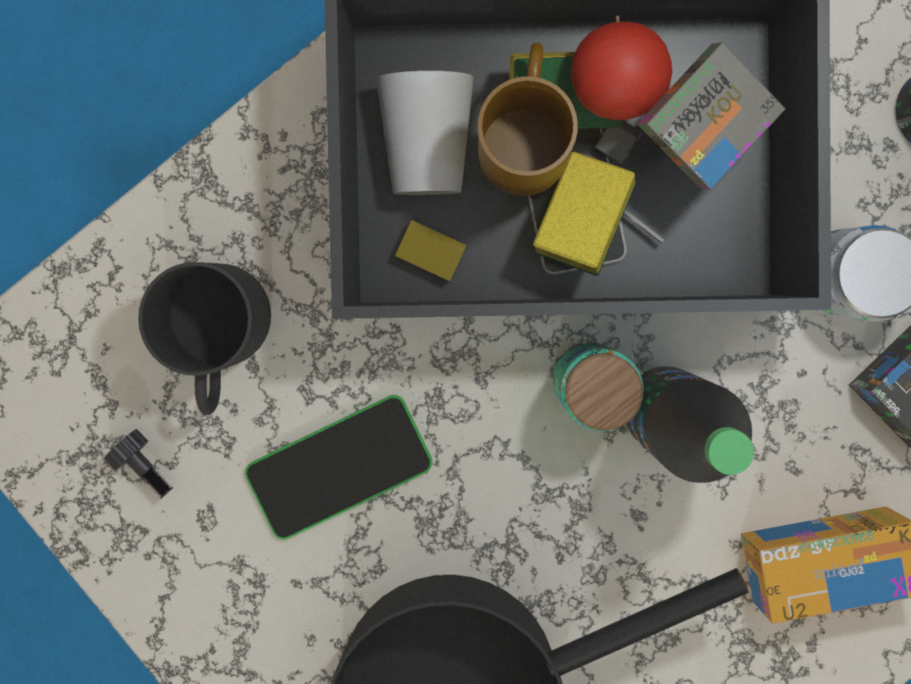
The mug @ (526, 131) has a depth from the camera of 111 centimeters.
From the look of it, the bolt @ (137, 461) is 119 centimeters from the camera.
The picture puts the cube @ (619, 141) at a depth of 116 centimeters.
